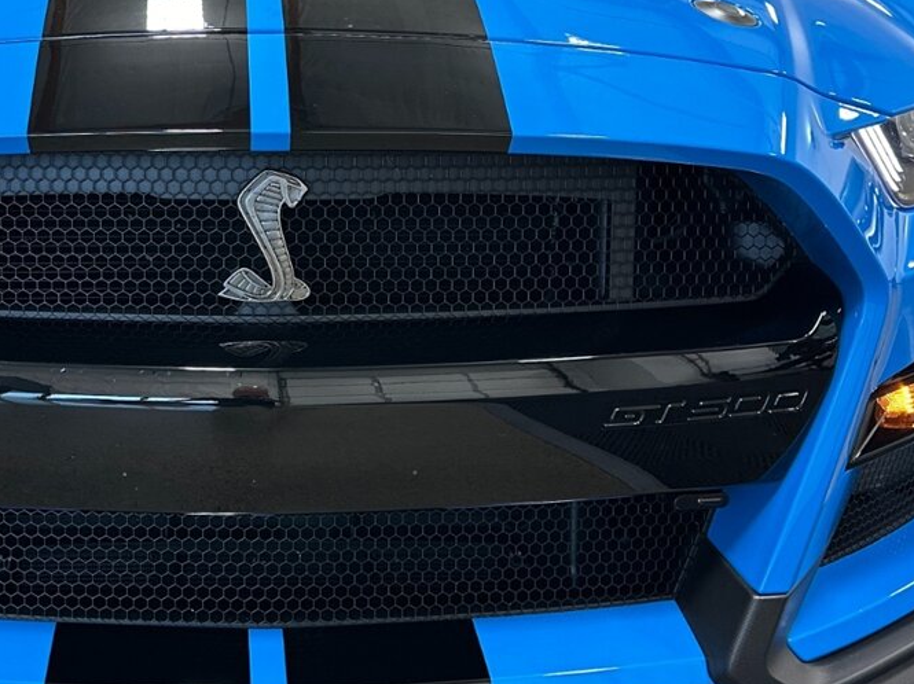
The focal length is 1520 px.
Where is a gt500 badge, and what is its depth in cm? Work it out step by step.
Position in the image: (707, 408)
Endpoints: (605, 420), (808, 399)
Size in the image = √((808 − 605)² + (420 − 399)²) = 204 px
Physical size ≈ 22.7 cm
Depth = focal length × physical size / size in the image = 1520 × 22.7 / 204 = 169.1 cm
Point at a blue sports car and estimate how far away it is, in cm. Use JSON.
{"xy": [242, 331], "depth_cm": 173.5}
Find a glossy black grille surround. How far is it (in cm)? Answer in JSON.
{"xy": [202, 239], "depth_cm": 173.9}
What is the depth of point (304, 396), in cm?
163.1
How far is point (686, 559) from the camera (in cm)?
184.2
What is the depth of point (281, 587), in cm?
183.9
